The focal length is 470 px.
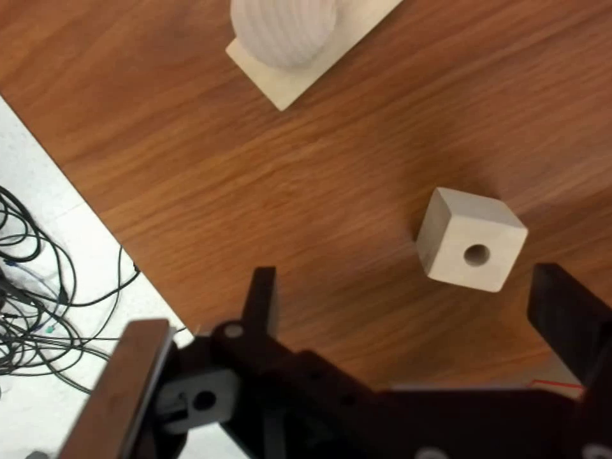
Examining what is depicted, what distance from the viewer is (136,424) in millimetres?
84

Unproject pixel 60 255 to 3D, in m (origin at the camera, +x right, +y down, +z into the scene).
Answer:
(-0.580, 0.063, 1.138)

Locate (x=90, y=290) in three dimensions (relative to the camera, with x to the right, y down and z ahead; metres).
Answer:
(-0.528, 0.150, 1.177)

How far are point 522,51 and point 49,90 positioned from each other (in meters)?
0.18

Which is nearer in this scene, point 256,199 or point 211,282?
point 256,199

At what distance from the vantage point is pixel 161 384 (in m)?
0.10

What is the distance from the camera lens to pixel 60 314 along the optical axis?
1.21 metres

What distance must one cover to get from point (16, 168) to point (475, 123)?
1.12 metres

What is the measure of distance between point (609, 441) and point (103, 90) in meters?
0.20

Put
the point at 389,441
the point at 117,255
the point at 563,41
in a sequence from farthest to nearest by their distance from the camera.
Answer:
the point at 117,255 → the point at 563,41 → the point at 389,441

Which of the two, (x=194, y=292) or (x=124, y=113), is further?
(x=194, y=292)

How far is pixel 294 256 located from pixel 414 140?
76 millimetres

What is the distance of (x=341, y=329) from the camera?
235mm

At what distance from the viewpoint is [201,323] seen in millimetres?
240

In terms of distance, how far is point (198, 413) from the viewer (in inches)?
4.52

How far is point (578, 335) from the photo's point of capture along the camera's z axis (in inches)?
5.10

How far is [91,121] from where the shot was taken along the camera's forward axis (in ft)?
0.64

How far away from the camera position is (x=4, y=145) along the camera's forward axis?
103.9cm

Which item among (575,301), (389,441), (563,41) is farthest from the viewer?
(563,41)

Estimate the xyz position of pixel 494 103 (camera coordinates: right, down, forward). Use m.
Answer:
(0.074, -0.050, 0.182)

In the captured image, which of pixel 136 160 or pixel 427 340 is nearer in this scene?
pixel 136 160

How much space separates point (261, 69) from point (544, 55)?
106mm

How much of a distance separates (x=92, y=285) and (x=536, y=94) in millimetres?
1181
